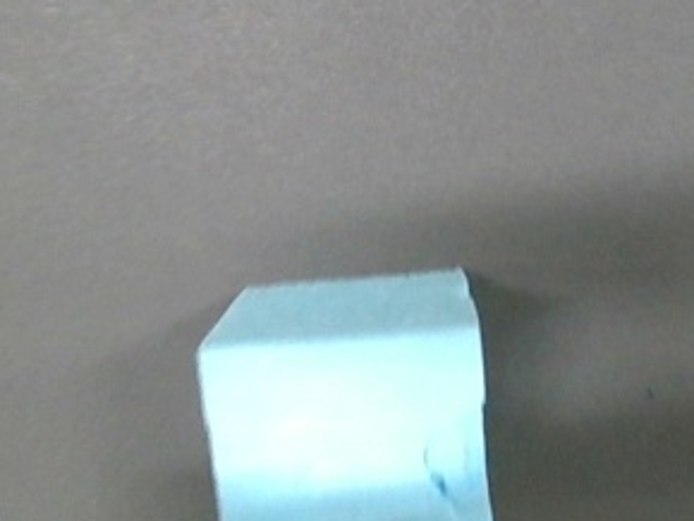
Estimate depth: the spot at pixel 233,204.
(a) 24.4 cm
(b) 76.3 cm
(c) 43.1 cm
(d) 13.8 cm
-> a
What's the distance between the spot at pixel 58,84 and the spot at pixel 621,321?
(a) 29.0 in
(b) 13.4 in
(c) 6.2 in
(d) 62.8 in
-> c
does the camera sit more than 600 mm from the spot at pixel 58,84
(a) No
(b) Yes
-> a
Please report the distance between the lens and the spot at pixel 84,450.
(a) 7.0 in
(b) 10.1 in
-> b
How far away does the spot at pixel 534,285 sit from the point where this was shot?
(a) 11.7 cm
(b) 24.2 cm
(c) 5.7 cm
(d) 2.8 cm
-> b
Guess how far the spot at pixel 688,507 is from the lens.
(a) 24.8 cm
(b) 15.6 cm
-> a
